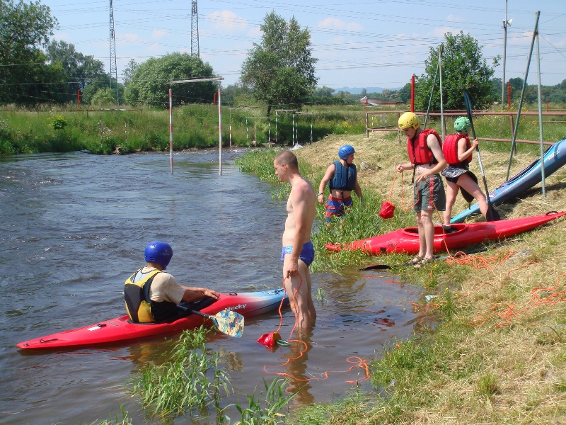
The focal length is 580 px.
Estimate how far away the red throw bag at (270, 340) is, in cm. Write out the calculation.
Opposite edges: (257, 342), (280, 334)
Physical size ≈ 22.1 cm
Size in pixels = √((280 - 257)² + (342 - 334)²) = 24 px
Distance from the camera = focal length × physical size / size in pixels = 580 × 22.1 / 24 = 534.1 cm
